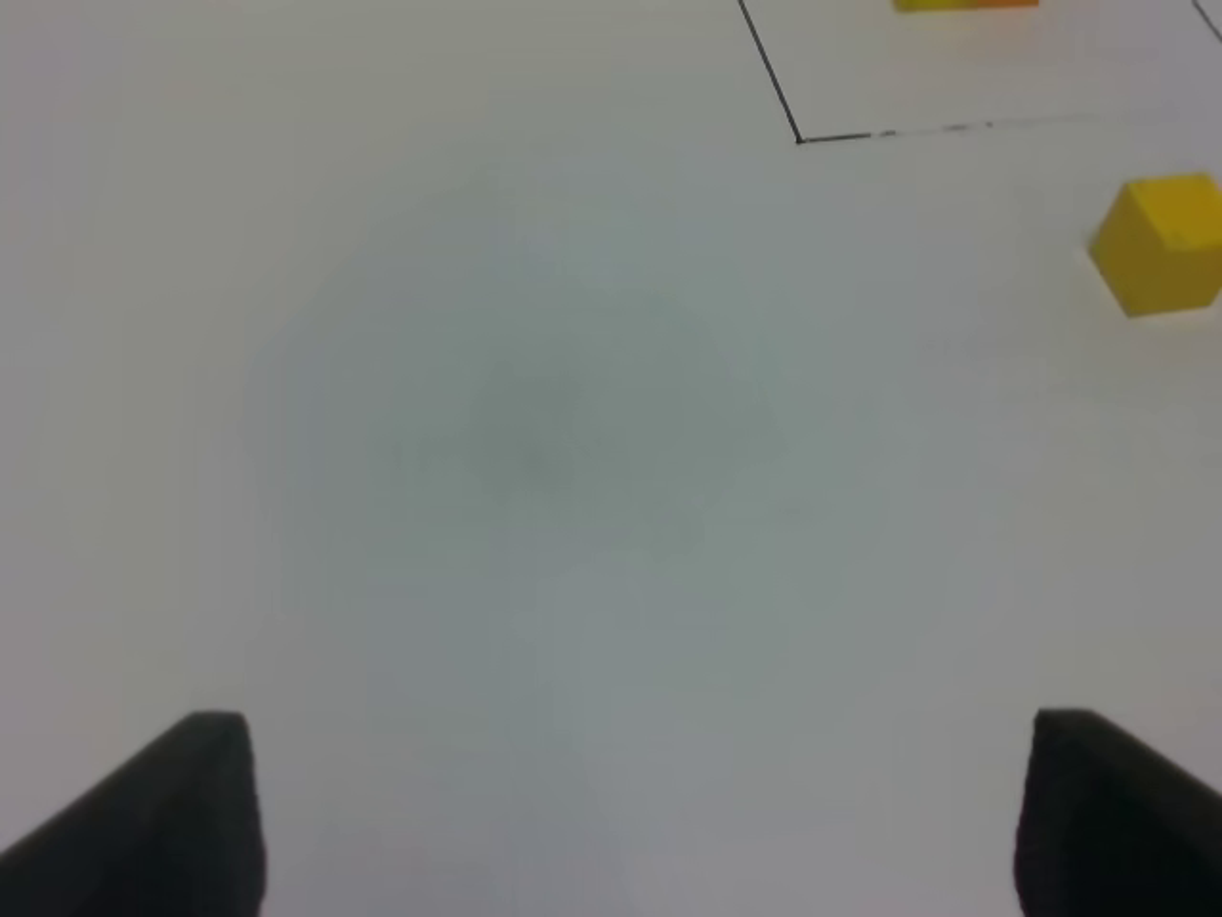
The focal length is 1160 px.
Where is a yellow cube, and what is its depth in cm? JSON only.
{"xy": [1156, 249], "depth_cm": 43.8}
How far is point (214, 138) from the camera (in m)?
0.501
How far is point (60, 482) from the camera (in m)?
0.401
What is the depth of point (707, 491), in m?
0.402
